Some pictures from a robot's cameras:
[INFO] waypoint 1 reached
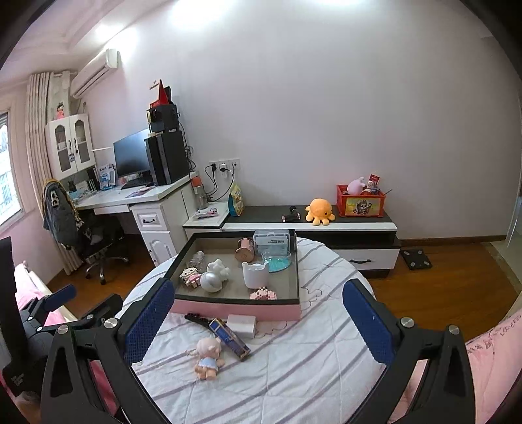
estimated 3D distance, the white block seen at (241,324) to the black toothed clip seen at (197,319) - 9.4 centimetres
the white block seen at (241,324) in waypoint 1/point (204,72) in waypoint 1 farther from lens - point (204,72) in waypoint 1
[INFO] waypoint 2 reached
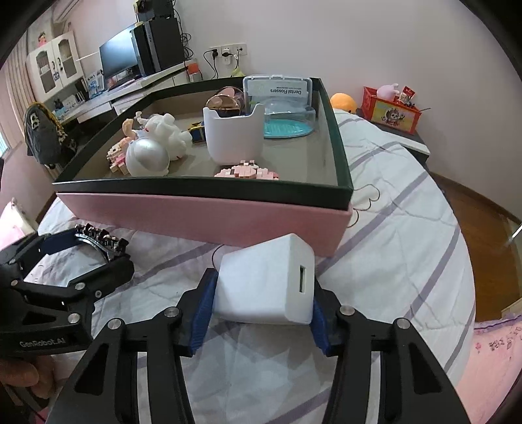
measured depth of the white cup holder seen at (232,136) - 15.6 centimetres
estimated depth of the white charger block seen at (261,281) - 8.6 centimetres
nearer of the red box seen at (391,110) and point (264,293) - point (264,293)
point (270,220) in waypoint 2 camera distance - 10.7 centimetres
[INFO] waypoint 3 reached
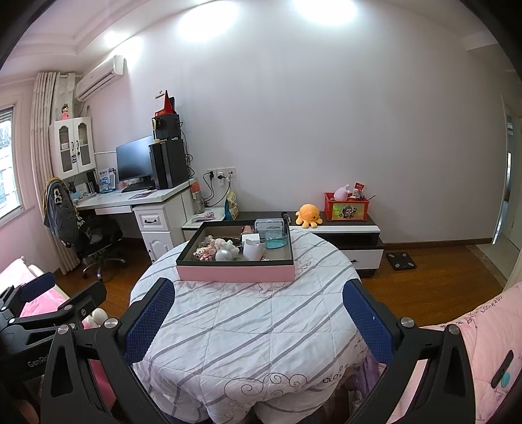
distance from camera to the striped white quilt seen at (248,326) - 33.5 centimetres
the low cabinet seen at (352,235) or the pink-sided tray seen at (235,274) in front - the pink-sided tray
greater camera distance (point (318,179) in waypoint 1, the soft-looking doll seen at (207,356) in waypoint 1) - point (318,179) in waypoint 1
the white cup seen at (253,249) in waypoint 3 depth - 50.7 centimetres
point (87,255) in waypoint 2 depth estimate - 14.0 centimetres
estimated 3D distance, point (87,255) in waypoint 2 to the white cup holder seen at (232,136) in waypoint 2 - 17.5 centimetres
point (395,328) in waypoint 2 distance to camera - 5.8 centimetres
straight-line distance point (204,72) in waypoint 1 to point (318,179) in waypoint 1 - 123.3 centimetres
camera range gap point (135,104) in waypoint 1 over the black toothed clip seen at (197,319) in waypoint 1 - 104.3 centimetres
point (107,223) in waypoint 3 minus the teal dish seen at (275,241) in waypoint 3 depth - 102.4 centimetres
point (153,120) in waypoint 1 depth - 115.5 centimetres
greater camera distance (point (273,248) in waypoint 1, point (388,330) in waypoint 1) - point (273,248) in waypoint 1
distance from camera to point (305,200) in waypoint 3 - 163.8 centimetres
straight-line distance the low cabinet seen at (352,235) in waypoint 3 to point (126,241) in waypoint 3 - 250.3 centimetres
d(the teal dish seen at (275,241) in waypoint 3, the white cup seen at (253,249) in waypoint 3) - 11.9 centimetres
